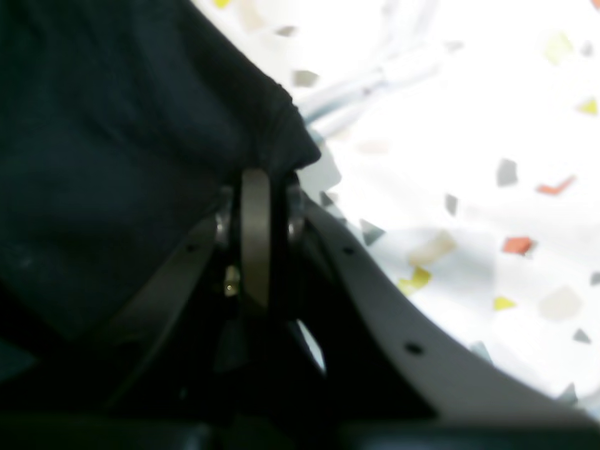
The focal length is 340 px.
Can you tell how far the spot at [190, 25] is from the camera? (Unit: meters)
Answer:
It's 0.121 meters away.
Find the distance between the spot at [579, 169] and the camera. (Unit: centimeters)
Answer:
It's roughly 12.5 centimeters from the lens.
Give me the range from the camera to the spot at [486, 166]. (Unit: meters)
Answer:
0.127 meters.
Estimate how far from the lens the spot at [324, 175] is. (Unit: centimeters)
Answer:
I'd estimate 13.1 centimeters.
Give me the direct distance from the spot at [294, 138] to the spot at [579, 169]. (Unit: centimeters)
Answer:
9.8 centimeters
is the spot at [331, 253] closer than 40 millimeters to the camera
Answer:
nope
